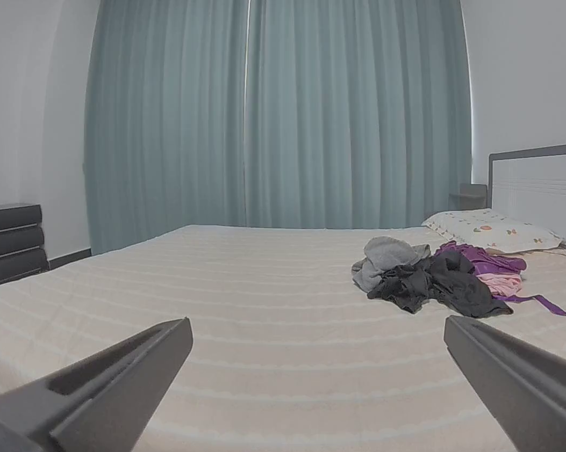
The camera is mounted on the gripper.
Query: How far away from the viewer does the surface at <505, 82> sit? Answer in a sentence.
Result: Its depth is about 1.16 m.
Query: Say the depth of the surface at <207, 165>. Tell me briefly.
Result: Estimated at 2.10 m.
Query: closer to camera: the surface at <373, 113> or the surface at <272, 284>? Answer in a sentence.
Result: It looks like the surface at <272, 284> is nearer.
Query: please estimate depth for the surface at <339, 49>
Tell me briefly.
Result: 1.75 m from the camera.
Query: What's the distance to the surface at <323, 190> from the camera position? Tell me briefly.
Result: Roughly 1.97 m.
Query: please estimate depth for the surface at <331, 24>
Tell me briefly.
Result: 1.72 m, roughly.
